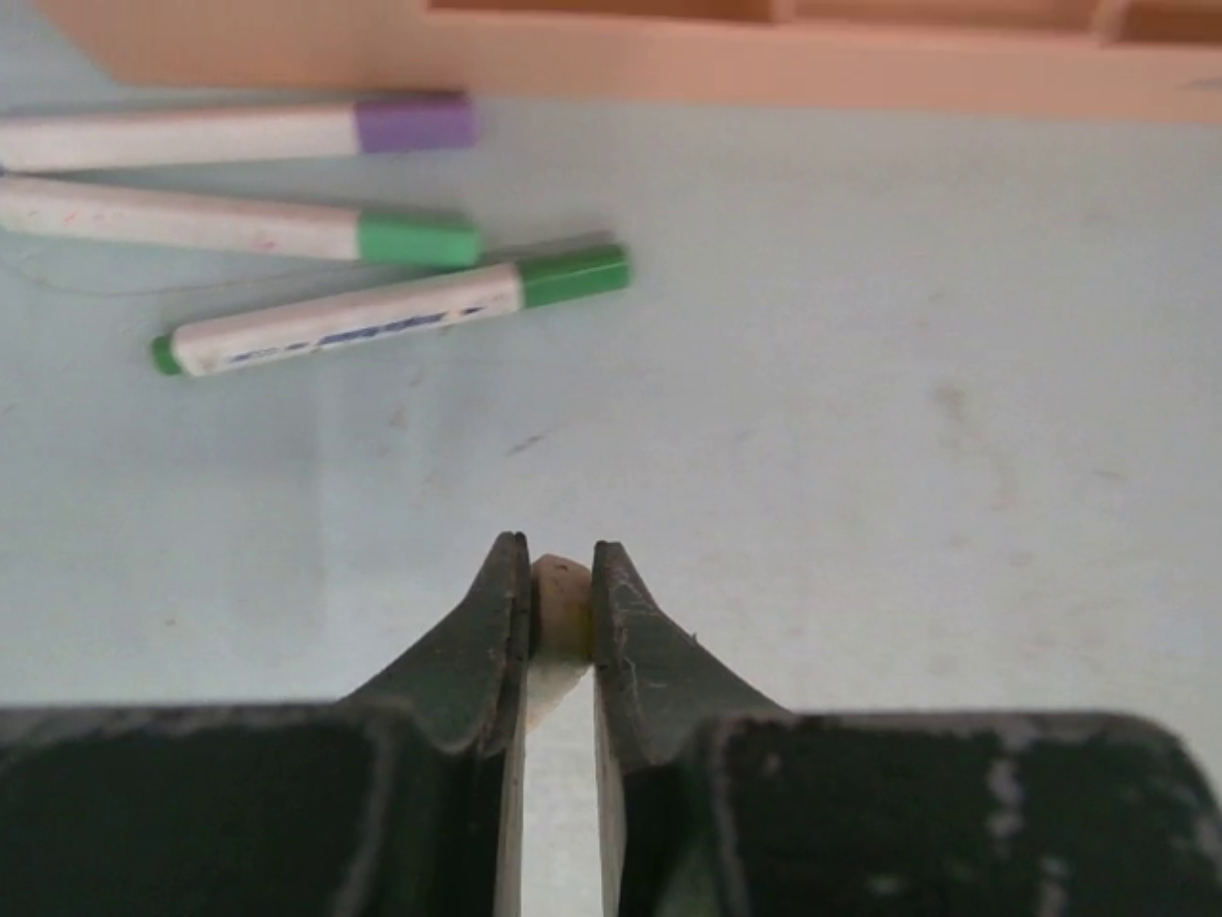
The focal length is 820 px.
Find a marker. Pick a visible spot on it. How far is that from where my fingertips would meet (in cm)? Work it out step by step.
Where the fingertips would meet: at (572, 559), depth ≈ 14.9 cm
Marker: at (220, 344), depth ≈ 20.3 cm
Forward = object depth − fingertip depth = 20.3 − 14.9 = 5.4 cm
Right of the fingertips ≈ -8.8 cm
Down from the fingertips ≈ -4.7 cm
Total distance = √(forward² + right² + down²) = √(5.4² + (-8.8)² + (-4.7)²) = 11.3 cm
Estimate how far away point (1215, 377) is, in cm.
24.7
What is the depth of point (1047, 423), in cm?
24.1
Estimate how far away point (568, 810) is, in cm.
8.9
